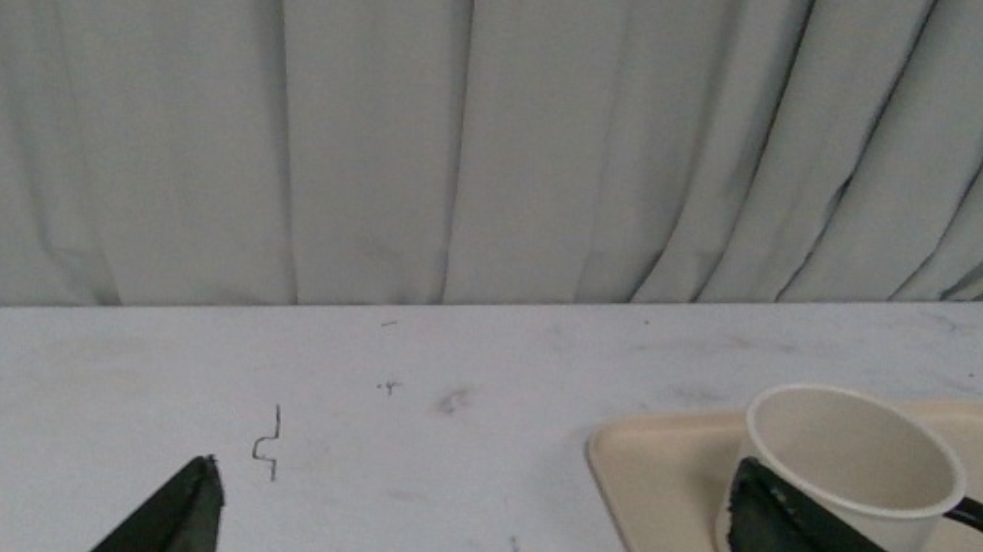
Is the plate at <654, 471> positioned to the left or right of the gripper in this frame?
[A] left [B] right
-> B
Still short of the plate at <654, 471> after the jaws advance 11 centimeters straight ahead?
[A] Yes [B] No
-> A
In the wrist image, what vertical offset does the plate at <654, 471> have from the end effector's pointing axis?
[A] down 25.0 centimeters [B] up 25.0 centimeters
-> A
